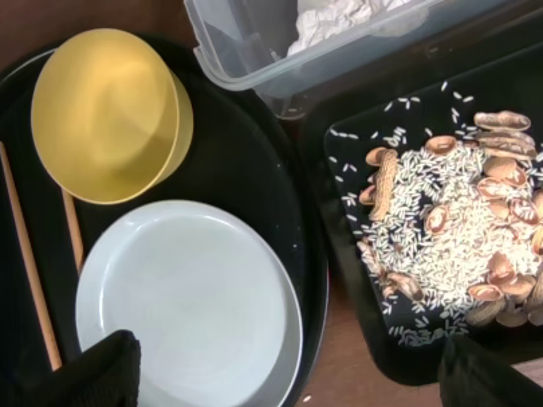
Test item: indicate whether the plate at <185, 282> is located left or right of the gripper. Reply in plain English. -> To bring the tool in line with the plate at <185, 282>, nudge it left.
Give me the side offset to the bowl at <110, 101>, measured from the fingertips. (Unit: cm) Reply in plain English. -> To line the gripper up with the bowl at <110, 101>, it needs to move 14.0 centimeters left.
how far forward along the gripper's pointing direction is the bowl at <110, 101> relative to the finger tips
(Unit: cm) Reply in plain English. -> For the fingertips to be even with the bowl at <110, 101>, the arm must advance 26.6 centimeters.
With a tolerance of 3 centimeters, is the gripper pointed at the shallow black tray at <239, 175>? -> No.
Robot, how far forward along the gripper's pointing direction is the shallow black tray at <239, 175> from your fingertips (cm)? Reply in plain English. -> Measured along the approach axis, the fingertips are short of the shallow black tray at <239, 175> by 23.1 centimeters.
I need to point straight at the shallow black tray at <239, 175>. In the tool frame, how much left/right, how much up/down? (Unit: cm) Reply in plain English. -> The sideways and vertical offset from the gripper's axis to the shallow black tray at <239, 175> is 3.7 centimeters left and 5.1 centimeters down.
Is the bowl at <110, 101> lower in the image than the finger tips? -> No.
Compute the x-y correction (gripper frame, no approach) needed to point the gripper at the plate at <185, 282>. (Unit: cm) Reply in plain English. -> The sideways and vertical offset from the gripper's axis to the plate at <185, 282> is 8.1 centimeters left and 13.2 centimeters down.
